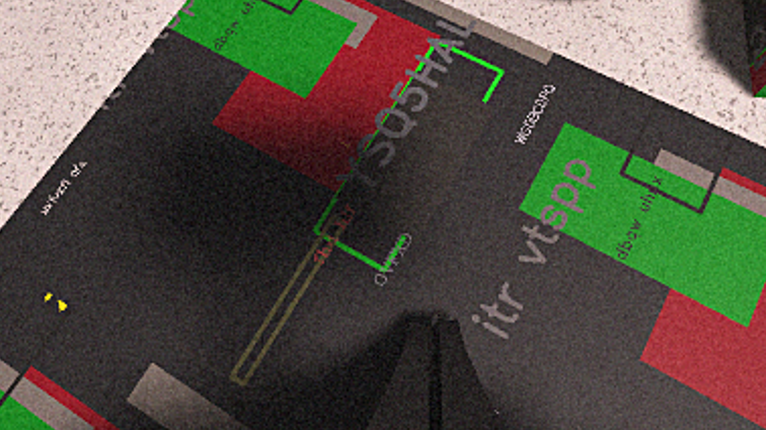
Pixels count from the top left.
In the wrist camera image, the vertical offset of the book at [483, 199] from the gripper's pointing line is 2.5 centimetres up.
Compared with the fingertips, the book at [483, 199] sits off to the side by 1.3 centimetres right.
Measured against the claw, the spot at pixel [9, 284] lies left.
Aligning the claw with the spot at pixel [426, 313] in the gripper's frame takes 0.2 centimetres left and 0.1 centimetres up.
